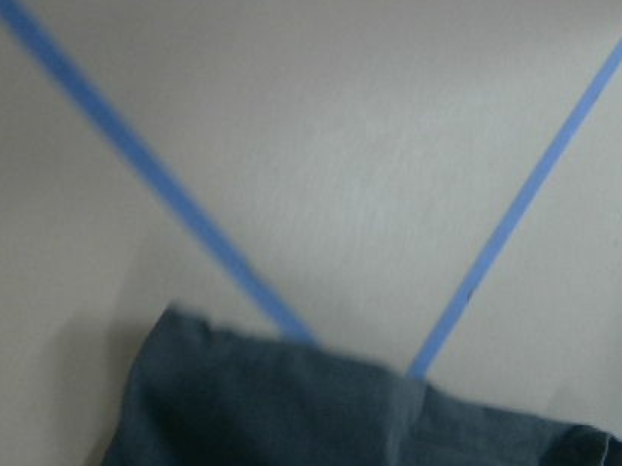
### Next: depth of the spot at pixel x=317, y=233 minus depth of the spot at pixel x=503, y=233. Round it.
-6 centimeters

